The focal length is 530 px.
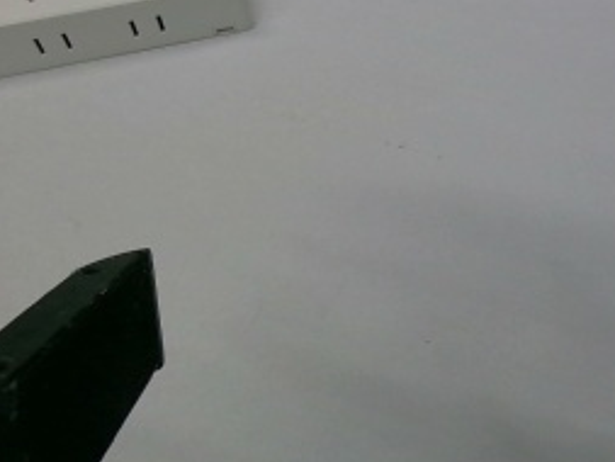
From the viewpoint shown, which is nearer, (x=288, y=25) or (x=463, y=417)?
(x=463, y=417)

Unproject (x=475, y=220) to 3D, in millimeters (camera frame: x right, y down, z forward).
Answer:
(54, -4, 166)

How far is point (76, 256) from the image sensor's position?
0.590 feet

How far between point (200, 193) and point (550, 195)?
12.0 cm

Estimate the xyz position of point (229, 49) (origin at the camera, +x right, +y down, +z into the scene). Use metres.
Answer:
(-0.036, -0.085, 0.251)

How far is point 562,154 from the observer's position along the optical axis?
7.06 inches

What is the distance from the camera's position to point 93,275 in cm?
8.5

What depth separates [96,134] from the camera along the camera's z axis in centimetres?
22.2

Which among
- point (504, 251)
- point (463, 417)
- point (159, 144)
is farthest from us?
point (159, 144)

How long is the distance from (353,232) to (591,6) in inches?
6.90

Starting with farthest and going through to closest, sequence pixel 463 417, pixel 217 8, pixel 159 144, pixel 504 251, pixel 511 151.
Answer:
pixel 217 8 > pixel 159 144 > pixel 511 151 > pixel 504 251 > pixel 463 417

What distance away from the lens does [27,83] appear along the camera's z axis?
0.255m

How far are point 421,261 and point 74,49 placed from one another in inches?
7.78

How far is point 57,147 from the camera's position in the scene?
0.220 metres

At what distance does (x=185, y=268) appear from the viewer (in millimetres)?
170

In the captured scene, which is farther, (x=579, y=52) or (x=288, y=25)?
(x=288, y=25)

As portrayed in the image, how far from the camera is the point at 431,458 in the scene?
122mm

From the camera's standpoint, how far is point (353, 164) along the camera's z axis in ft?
0.625

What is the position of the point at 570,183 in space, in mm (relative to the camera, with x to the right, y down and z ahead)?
(88, -16, 170)

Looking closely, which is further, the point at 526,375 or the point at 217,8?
the point at 217,8

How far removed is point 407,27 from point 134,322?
0.207 metres

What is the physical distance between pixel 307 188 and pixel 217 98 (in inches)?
2.76

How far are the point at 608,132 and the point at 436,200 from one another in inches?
2.83
